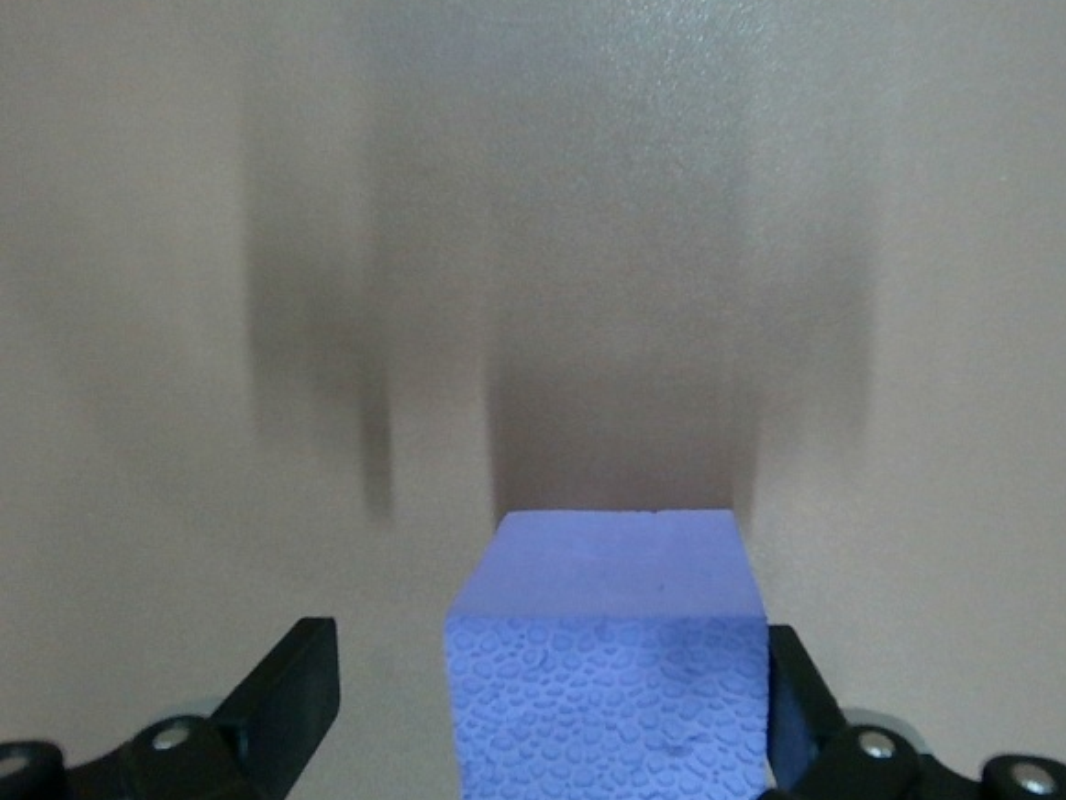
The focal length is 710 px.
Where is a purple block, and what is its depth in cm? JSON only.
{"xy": [606, 632], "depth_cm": 12.6}
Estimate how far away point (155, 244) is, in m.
0.181
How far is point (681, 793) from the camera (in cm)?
13.0
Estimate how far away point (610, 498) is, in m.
0.185
